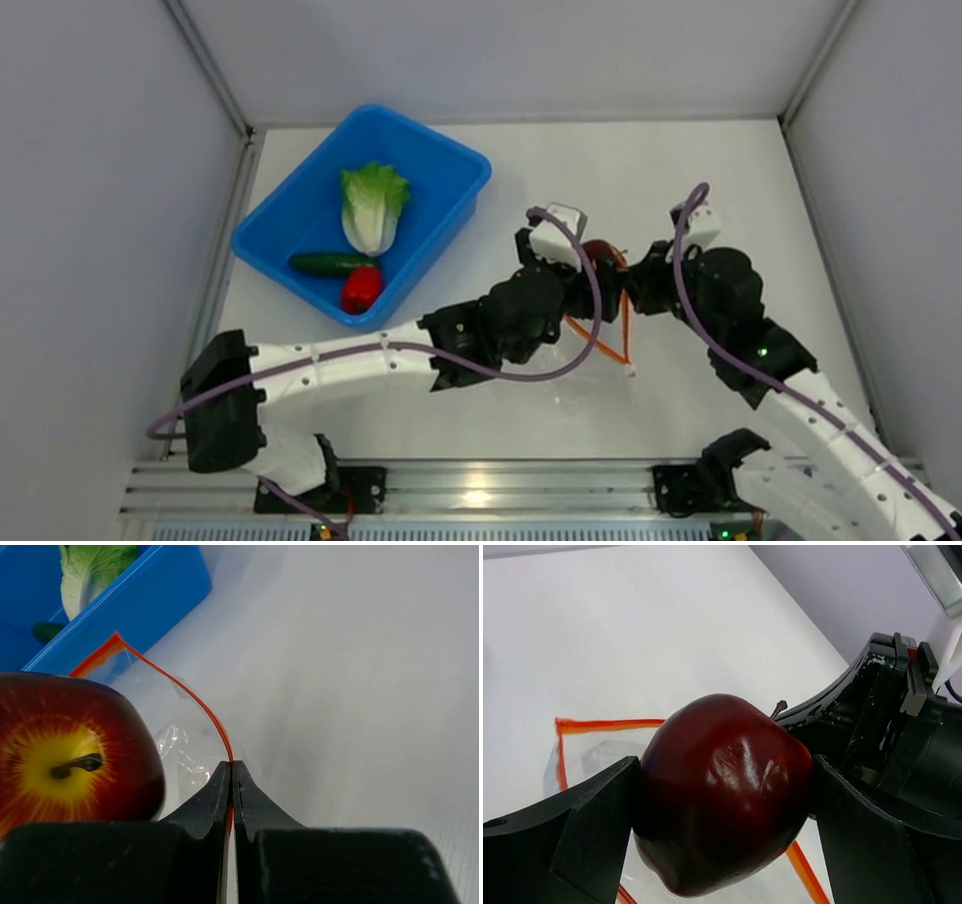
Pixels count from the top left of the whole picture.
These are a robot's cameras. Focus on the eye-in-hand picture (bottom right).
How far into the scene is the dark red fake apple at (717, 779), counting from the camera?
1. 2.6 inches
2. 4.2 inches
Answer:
2
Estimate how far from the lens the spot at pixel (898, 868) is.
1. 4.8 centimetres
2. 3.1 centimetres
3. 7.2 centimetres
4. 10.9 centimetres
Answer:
3
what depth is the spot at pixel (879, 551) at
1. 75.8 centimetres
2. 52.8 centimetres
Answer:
2
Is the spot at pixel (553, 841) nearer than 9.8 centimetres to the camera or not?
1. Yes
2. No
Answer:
1
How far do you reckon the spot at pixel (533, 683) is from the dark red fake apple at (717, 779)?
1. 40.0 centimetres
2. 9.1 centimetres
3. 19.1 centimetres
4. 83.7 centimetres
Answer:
1
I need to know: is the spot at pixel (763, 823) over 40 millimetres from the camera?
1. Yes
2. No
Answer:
1
